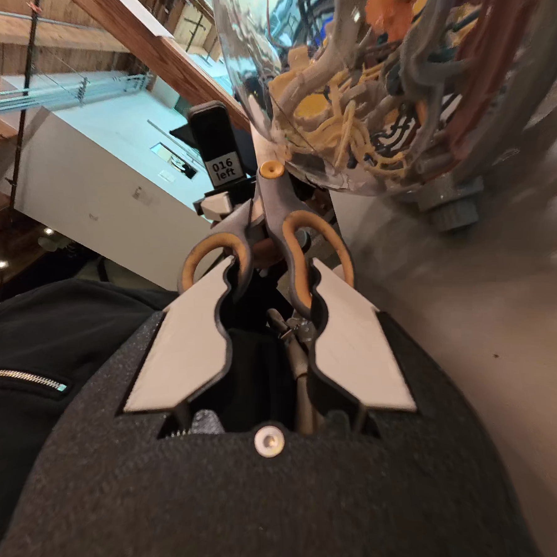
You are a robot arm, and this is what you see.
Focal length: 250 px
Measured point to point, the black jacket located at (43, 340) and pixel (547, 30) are 41 cm apart.
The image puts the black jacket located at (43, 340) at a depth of 27 cm.
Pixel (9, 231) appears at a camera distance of 423 cm.
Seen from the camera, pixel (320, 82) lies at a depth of 10 cm.
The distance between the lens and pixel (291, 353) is 30 cm.
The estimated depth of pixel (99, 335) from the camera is 29 cm.
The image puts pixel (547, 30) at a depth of 7 cm.
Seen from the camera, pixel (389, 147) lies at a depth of 11 cm.
